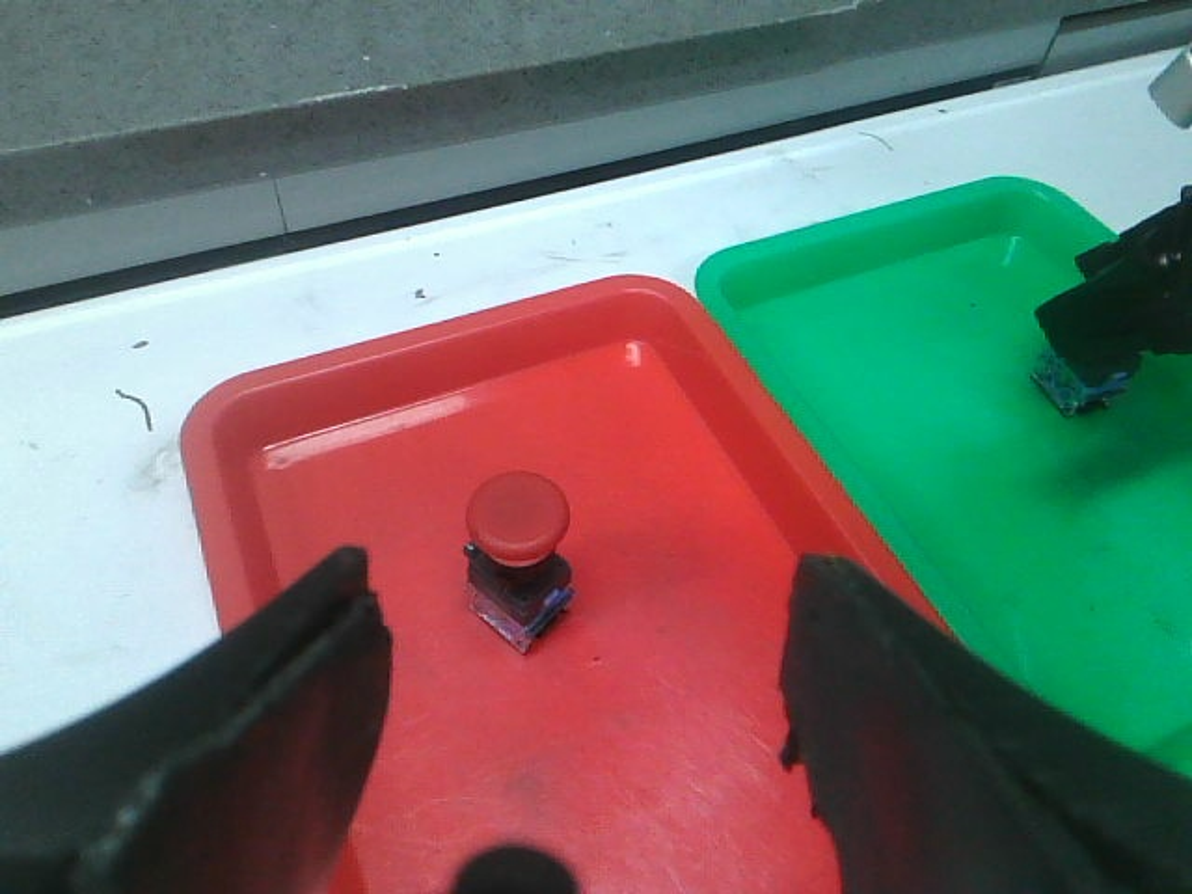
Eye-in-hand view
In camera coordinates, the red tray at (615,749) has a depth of 0.355m.
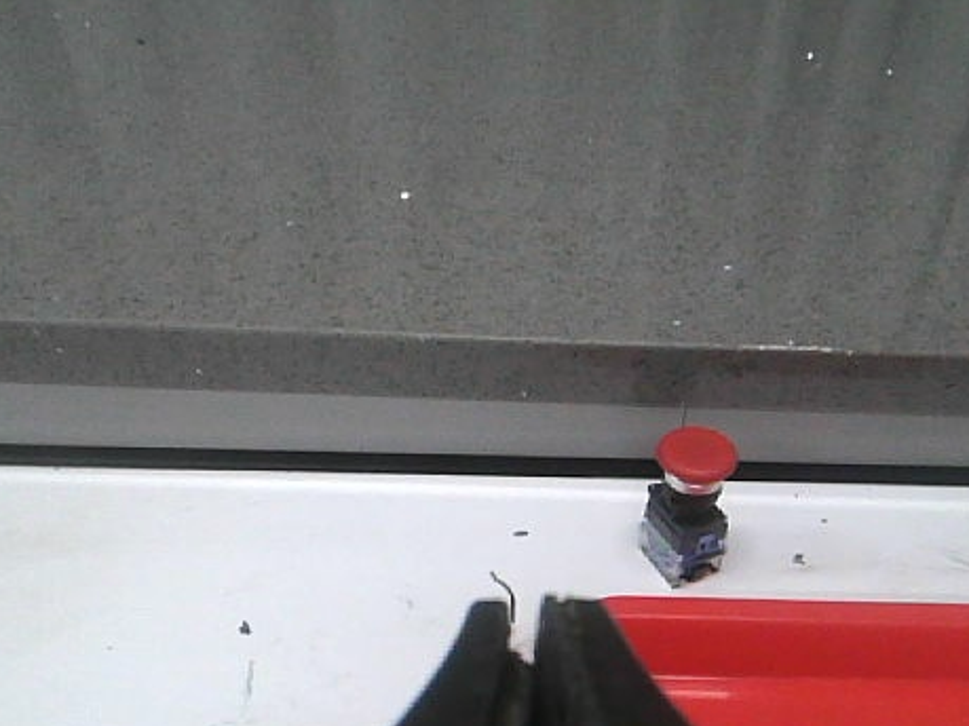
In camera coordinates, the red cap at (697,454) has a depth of 0.491m.
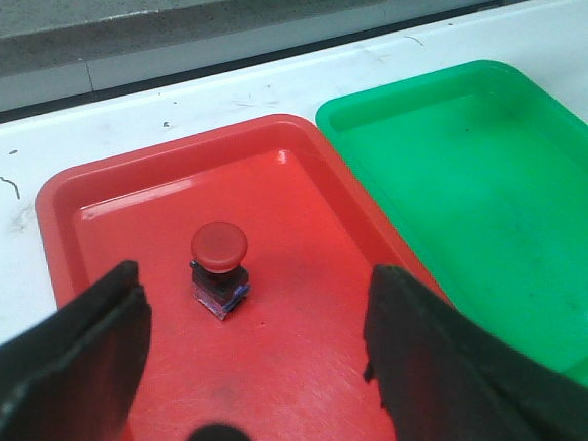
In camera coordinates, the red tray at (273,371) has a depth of 0.356m.
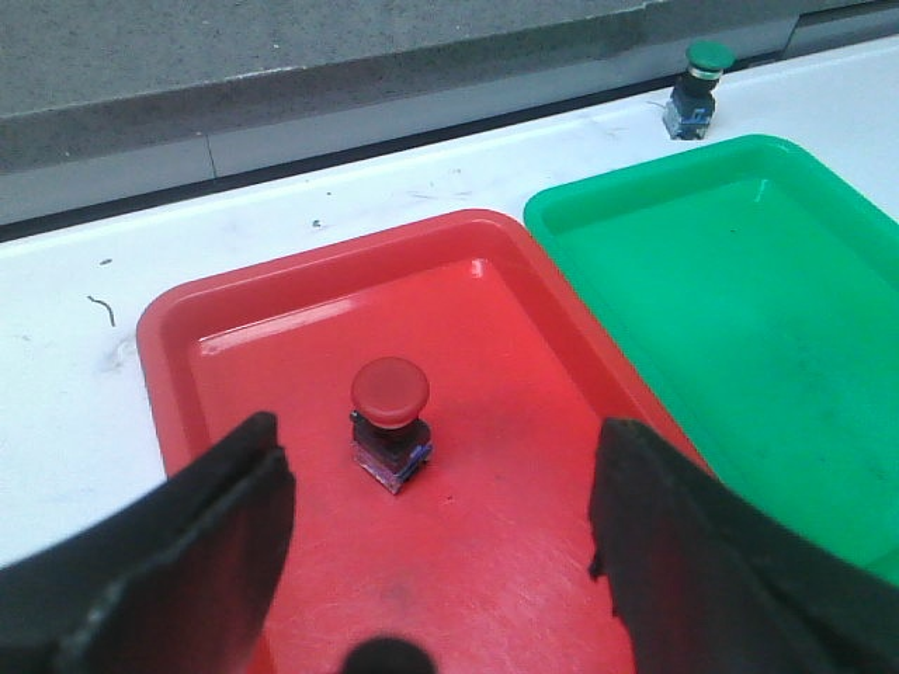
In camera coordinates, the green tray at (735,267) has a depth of 0.514m.
